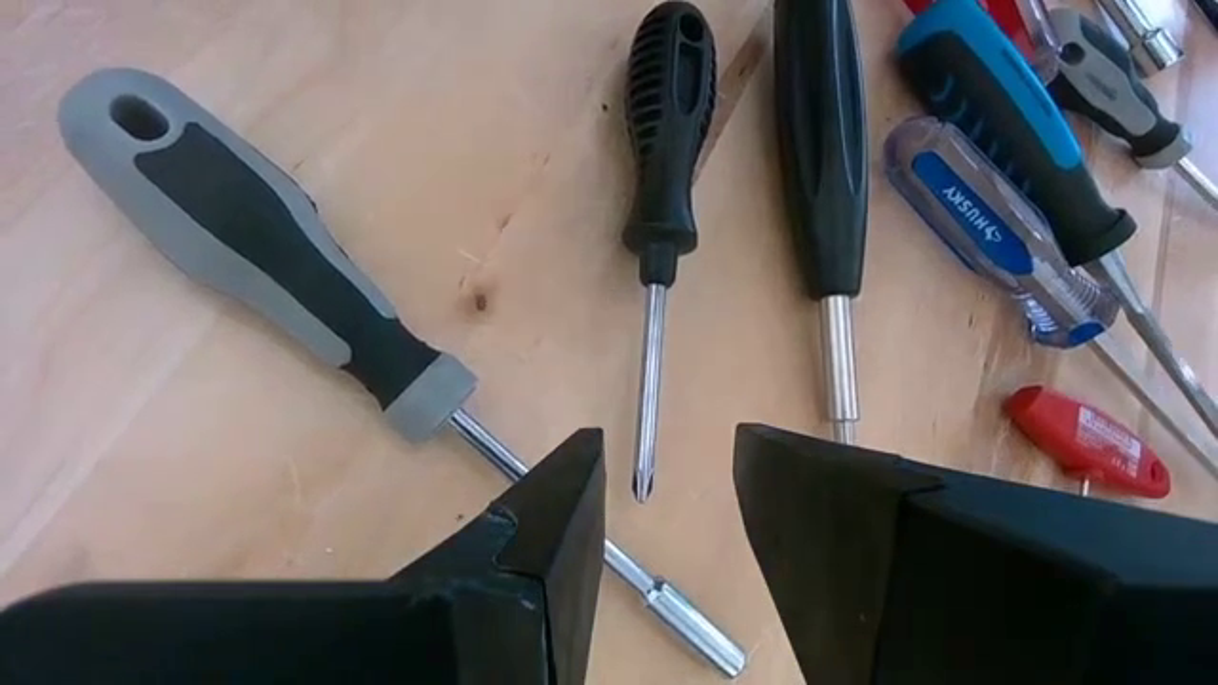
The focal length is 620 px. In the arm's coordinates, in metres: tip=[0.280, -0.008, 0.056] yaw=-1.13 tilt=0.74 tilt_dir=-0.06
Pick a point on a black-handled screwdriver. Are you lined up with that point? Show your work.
Black-handled screwdriver: at (819, 67)
Spot straight below the gripper: (555, 482)
Error right in the image ≈ 0.079 m
Error up in the image ≈ 0.136 m
Image right, in the arm's axes = (cos(yaw), sin(yaw)) = (cos(-1.13), sin(-1.13)) = (0.427, -0.904)
Image up, in the arm's axes = (-sin(yaw), cos(yaw)) = (0.904, 0.427)
Move = error right × image right + error up × image up = 0.079 × (0.427, -0.904) + 0.136 × (0.904, 0.427) = (0.157, -0.013) m
Target = tip + move = (0.280, -0.008) + (0.157, -0.013) = (0.437, -0.021) m
Length of the move = √(0.157² + (-0.013)²) = 0.158 m
Lined up (within 0.02 m)? 0.158 ≥ 0.02, so no
